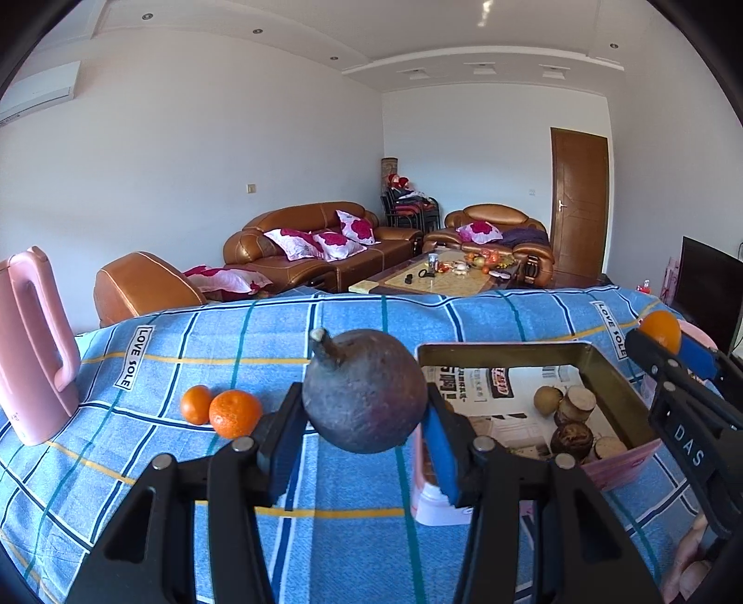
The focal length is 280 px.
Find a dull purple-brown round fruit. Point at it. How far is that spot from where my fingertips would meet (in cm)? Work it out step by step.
Where the fingertips would meet: at (362, 391), depth ≈ 13.1 cm
Dull purple-brown round fruit: at (365, 390), depth ≈ 8.8 cm
Ahead = object depth − fingertip depth = 8.8 − 13.1 = -4.3 cm
Right of the fingertips ≈ 0.1 cm
Down from the fingertips ≈ -1.2 cm
Straight-line distance = √(ahead² + right² + down²) = √((-4.3)² + 0.1² + (-1.2)²) = 4.5 cm
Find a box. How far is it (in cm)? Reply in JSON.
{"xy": [602, 376], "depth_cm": 20.4}
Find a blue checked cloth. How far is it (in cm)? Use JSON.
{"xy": [342, 537], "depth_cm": 13.3}
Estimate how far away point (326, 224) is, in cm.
279.1
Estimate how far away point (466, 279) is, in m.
1.546
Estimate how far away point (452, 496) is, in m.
0.064
